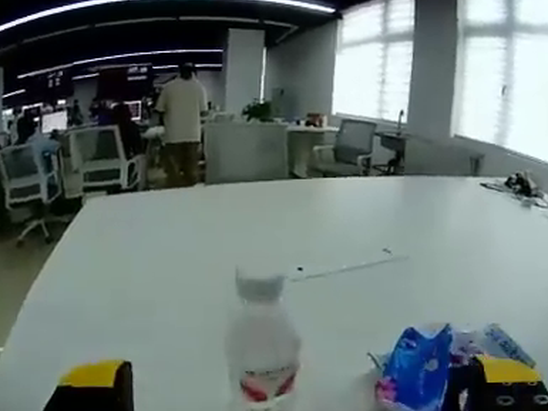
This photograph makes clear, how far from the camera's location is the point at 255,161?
65.46 inches

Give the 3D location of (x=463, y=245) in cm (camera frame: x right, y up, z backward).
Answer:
(45.4, -8.8, -61.5)

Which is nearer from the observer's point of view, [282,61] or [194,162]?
[194,162]

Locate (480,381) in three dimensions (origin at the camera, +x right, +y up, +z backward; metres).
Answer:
(0.063, -0.053, -0.064)

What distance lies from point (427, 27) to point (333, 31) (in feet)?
6.691

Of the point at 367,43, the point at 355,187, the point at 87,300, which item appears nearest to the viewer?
the point at 87,300

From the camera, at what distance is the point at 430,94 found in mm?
2669

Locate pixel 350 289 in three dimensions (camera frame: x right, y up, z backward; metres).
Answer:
(0.123, -0.135, -0.460)

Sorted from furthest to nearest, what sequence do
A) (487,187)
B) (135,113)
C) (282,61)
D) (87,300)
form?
(282,61), (135,113), (487,187), (87,300)

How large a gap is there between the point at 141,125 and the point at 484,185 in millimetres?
3212

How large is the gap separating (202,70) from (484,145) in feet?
17.384

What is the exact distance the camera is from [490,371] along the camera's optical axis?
6.5cm

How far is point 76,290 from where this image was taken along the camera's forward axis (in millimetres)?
419

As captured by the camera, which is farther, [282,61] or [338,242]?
[282,61]

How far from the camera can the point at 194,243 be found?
60.1 centimetres

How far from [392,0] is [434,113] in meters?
1.713

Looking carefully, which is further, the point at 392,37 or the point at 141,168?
the point at 392,37

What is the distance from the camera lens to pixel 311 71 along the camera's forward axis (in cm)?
496.6

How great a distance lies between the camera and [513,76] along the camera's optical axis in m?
1.783

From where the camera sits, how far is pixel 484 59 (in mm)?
2020

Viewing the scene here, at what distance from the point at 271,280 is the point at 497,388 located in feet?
0.472

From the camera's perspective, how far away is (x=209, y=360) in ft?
1.034

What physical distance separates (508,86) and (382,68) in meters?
1.807
